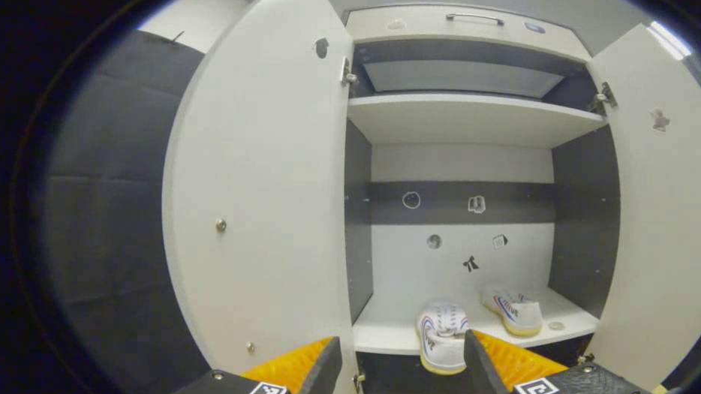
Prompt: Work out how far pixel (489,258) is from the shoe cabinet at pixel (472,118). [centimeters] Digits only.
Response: 40.1

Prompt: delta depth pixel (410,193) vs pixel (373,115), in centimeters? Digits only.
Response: 16.5

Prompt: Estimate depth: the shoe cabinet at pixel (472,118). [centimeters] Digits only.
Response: 39.1

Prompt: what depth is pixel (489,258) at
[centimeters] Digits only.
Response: 52.0

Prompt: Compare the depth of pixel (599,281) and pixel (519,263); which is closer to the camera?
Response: pixel (599,281)

